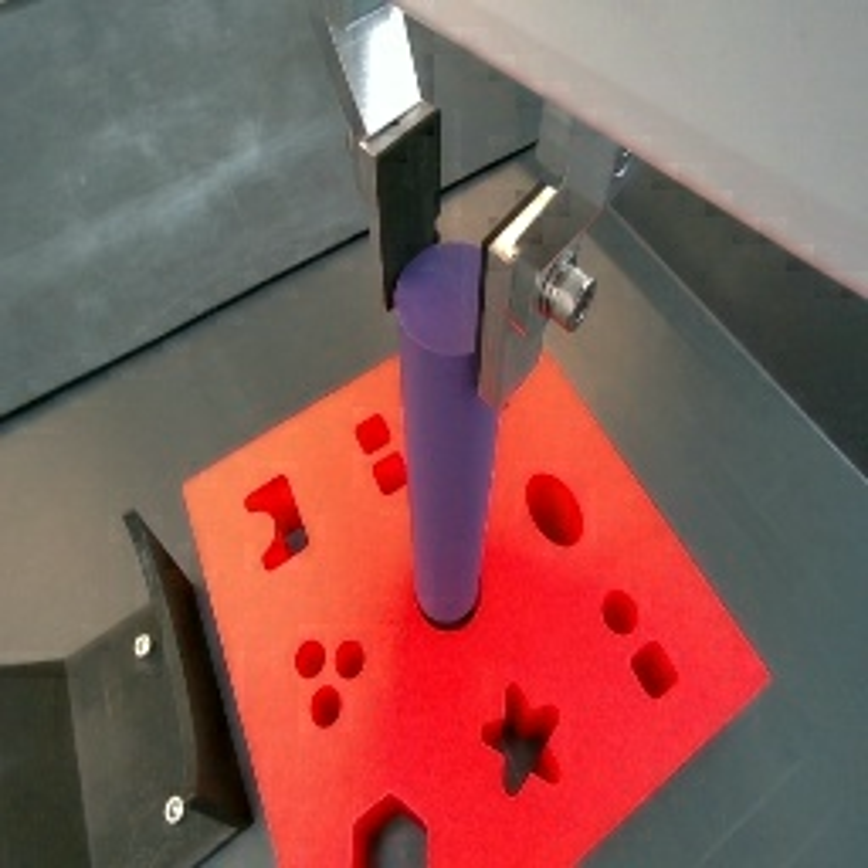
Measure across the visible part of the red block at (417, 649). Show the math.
Actual size ≈ 22.4 cm
Opposite edges: (251, 753), (648, 505)
Size in pixels = √((648 - 251)² + (753 - 505)²) = 468 px
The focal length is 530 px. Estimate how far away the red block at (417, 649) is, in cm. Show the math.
Distance from the camera = focal length × actual size / size in pixels = 530 × 22.4 / 468 = 25.4 cm
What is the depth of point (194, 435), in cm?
38.4
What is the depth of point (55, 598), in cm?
33.5
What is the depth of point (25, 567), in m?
0.345
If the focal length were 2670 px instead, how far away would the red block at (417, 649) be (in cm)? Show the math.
Distance from the camera = focal length × actual size / size in pixels = 2670 × 22.4 / 468 = 127.8 cm
